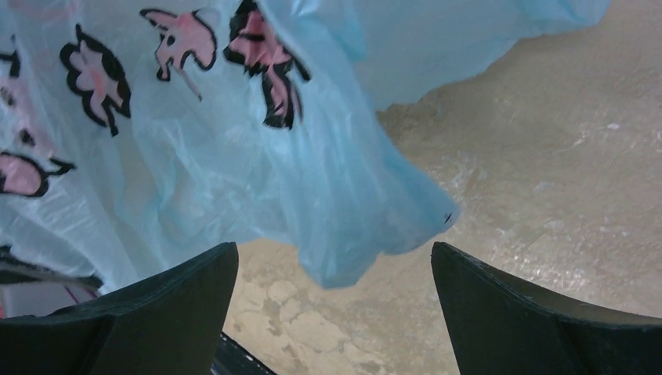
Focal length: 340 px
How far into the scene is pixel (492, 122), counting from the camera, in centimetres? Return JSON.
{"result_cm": 23.5}
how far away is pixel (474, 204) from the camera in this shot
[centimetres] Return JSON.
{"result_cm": 25.3}
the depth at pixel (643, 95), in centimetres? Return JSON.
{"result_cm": 19.3}
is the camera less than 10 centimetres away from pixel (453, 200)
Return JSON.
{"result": false}
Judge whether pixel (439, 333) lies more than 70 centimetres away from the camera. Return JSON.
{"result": false}
